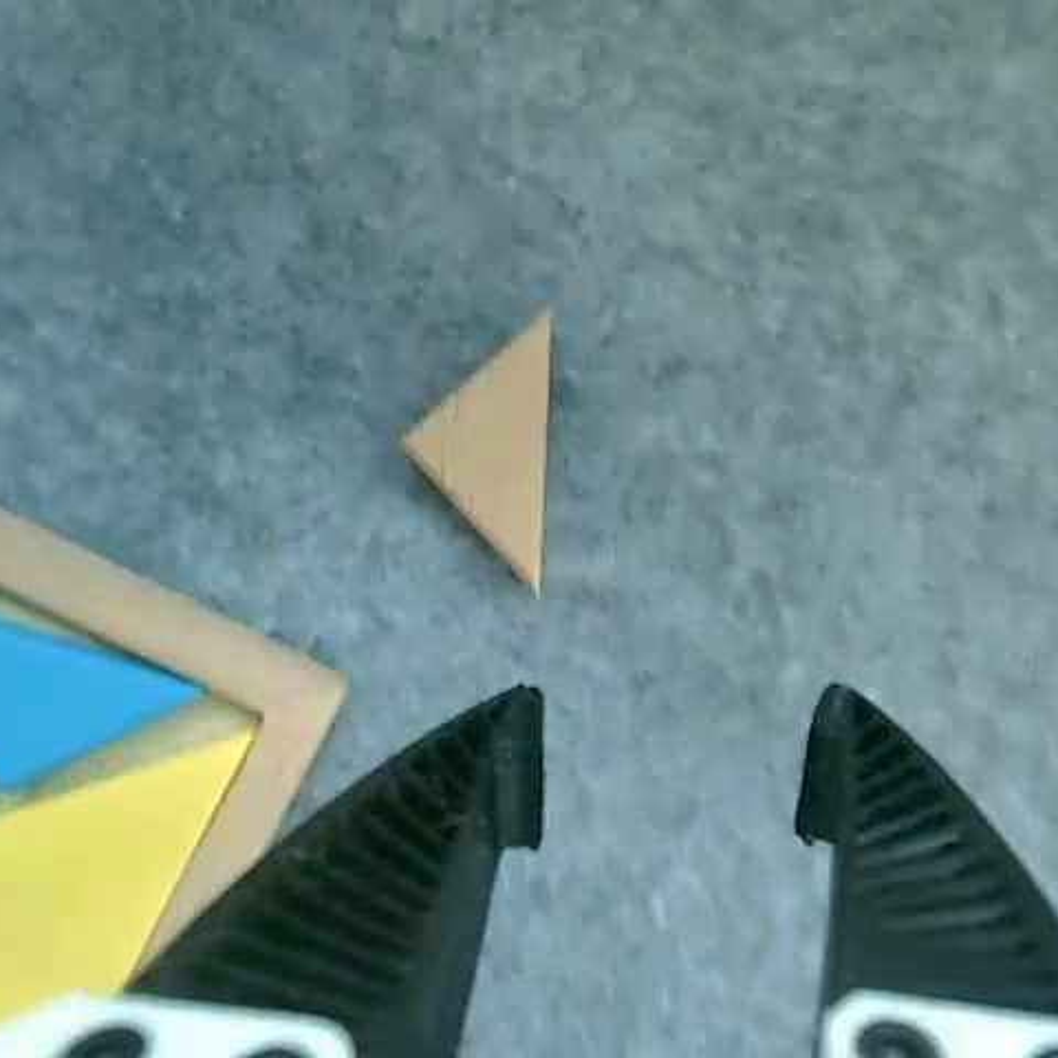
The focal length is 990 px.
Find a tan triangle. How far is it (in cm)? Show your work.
Location: (494, 446)
Endpoints: (402, 447), (547, 452)
Size in pixels = √((547 - 402)² + (452 - 447)²) = 145 px
Physical size ≈ 2.4 cm
Distance = focal length × physical size / size in pixels = 990 × 2.4 / 145 = 16.4 cm
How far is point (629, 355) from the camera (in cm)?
17.9
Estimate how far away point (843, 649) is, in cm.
17.9
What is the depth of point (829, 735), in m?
0.12
